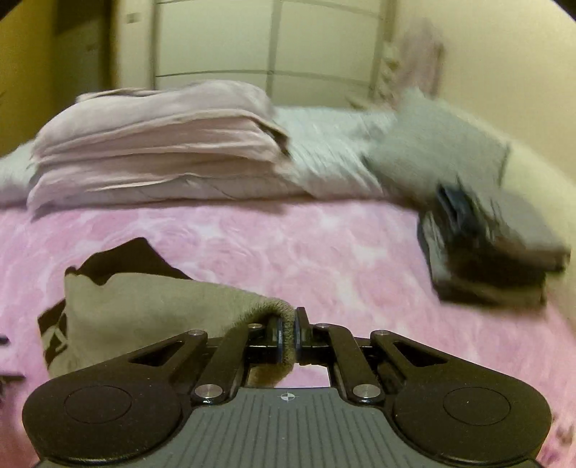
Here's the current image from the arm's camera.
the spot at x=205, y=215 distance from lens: 538 mm
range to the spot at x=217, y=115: 499 mm
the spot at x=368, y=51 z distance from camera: 1612 mm
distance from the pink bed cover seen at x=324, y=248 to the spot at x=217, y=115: 349 mm
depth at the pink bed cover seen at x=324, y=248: 480 mm
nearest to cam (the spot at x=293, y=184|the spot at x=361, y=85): The spot at x=293, y=184
